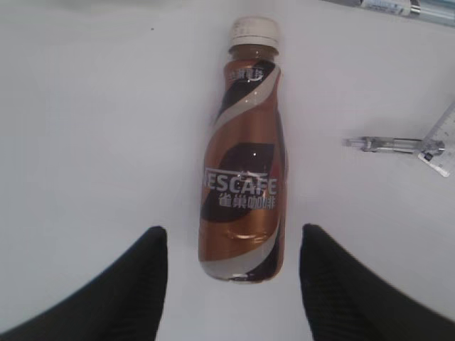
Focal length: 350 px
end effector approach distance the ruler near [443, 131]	0.139 m
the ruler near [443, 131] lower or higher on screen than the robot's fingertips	higher
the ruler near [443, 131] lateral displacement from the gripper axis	0.148 m to the right
